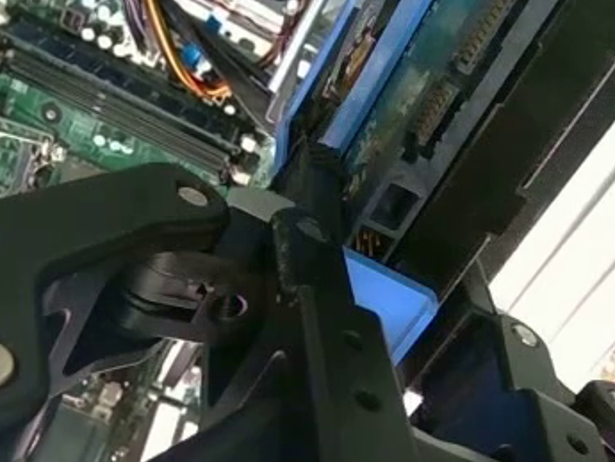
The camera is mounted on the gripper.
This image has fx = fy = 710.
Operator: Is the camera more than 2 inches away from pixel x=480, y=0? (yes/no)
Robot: yes
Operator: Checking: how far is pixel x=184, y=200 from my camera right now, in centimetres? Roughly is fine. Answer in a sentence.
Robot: The estimated depth of pixel x=184, y=200 from the camera is 11 centimetres.
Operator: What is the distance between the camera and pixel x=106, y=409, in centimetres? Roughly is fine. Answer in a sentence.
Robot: Along the camera's viewing axis, pixel x=106, y=409 is 47 centimetres out.
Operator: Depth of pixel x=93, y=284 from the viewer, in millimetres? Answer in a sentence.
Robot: From the viewpoint of this photo, pixel x=93, y=284 is 98 millimetres away.
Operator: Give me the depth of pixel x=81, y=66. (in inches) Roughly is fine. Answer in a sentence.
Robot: The distance between the lens and pixel x=81, y=66 is 15 inches.
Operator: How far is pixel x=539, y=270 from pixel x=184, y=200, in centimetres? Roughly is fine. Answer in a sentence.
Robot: The Euclidean distance from pixel x=539, y=270 to pixel x=184, y=200 measures 39 centimetres.
